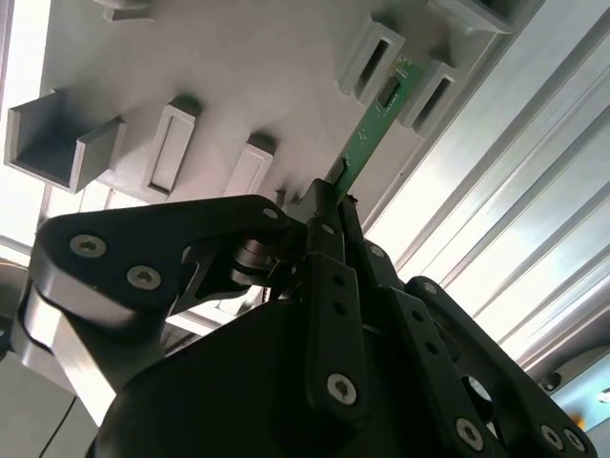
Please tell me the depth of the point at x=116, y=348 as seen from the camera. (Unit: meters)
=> ~0.070 m
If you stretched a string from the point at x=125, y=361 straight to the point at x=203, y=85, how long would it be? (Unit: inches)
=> ~6.8 in
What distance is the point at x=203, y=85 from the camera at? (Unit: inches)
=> ~8.1 in
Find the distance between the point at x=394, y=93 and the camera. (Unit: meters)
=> ~0.149 m
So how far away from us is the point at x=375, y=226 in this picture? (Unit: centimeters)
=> ~25.7 cm
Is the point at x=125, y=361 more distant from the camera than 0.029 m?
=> Yep
